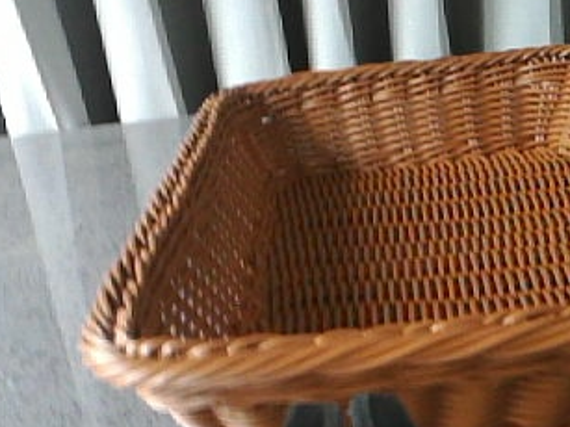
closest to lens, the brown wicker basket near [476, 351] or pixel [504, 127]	The brown wicker basket near [476, 351]
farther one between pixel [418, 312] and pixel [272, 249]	Pixel [272, 249]
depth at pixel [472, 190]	49.0 cm
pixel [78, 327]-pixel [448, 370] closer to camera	Pixel [448, 370]
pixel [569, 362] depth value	24.3 cm
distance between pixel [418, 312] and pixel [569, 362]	14.0 cm
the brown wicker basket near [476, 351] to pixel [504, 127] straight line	31.7 cm
